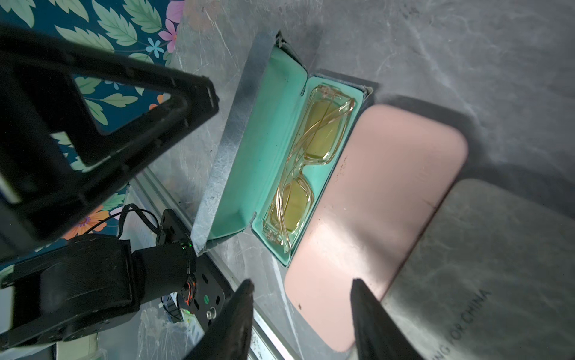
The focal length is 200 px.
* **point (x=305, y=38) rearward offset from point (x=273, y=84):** 2.3 inches
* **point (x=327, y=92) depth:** 7.1 inches
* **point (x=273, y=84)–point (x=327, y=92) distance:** 2.1 inches
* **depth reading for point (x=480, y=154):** 5.0 inches
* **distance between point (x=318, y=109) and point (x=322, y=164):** 1.9 inches
